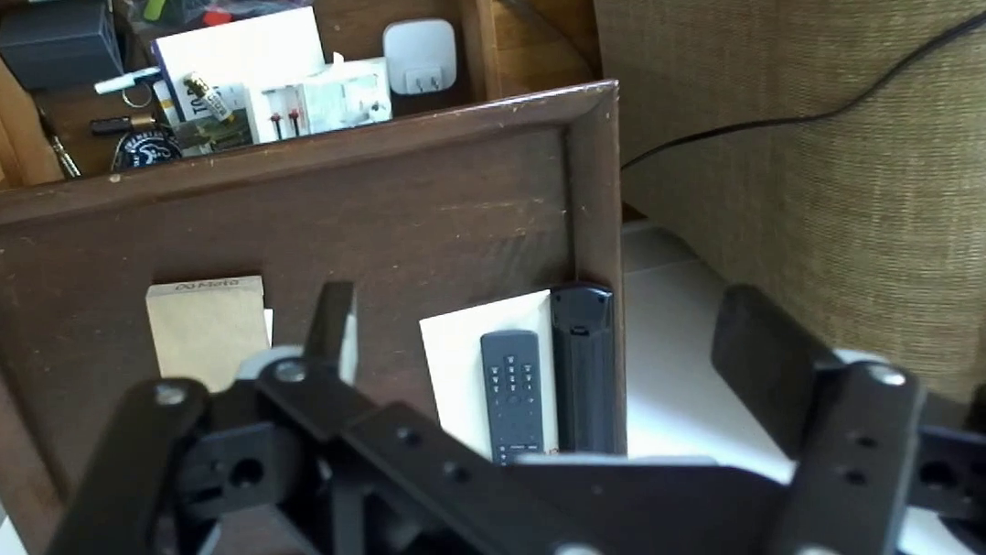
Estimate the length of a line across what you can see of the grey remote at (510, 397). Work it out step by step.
Real size ≈ 4.3 cm
Opposite edges: (486, 398), (540, 396)
Size in the image = √((540 − 486)² + (398 − 396)²) = 54 px
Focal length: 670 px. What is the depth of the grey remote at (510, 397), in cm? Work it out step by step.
Depth = focal length × real size ÷ size in the image = 670 × 4.3 ÷ 54 = 53.4 cm
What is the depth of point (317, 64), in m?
0.544
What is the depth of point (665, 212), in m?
0.934
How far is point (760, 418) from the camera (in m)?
0.139
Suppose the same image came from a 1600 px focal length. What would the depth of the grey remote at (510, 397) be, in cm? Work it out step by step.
Depth = focal length × real size ÷ size in the image = 1600 × 4.3 ÷ 54 = 127.4 cm
